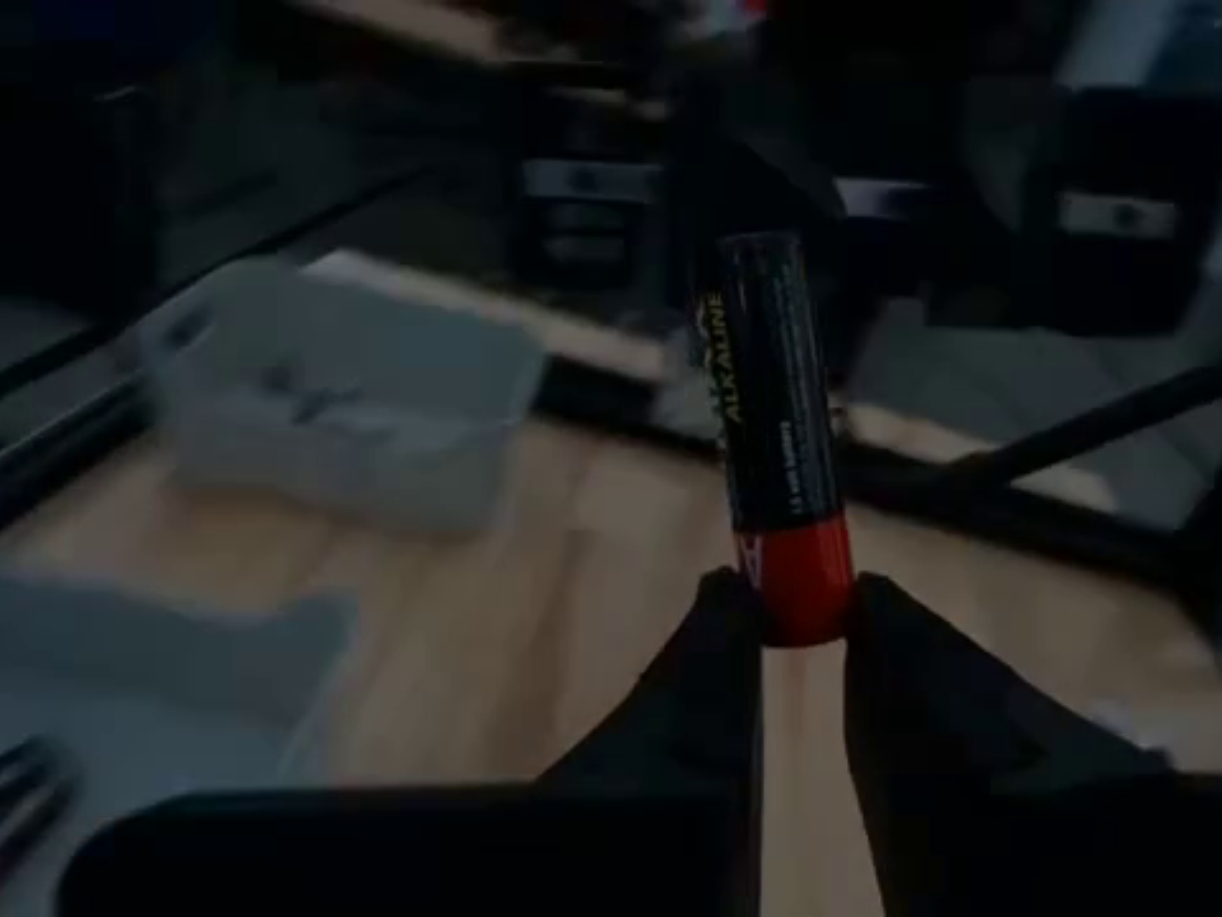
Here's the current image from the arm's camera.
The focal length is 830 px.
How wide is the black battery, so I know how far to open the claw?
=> 1.4 cm
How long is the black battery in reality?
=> 5.3 cm
